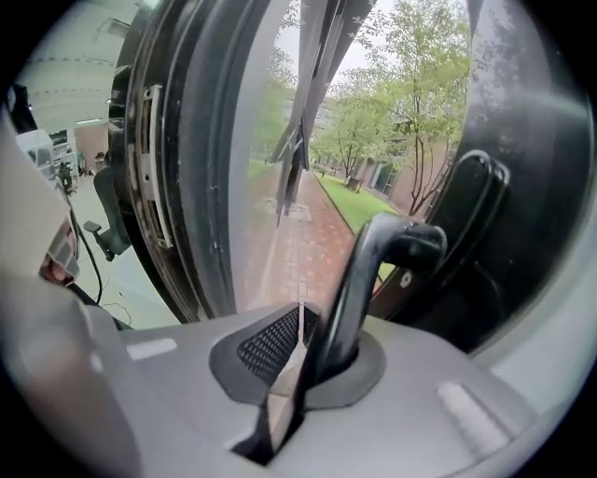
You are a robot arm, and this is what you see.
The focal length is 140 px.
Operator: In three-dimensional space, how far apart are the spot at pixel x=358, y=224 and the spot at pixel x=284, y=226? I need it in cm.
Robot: 185
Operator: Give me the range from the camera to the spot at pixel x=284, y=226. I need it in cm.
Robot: 261
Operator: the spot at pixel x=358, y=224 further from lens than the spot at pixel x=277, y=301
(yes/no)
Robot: yes
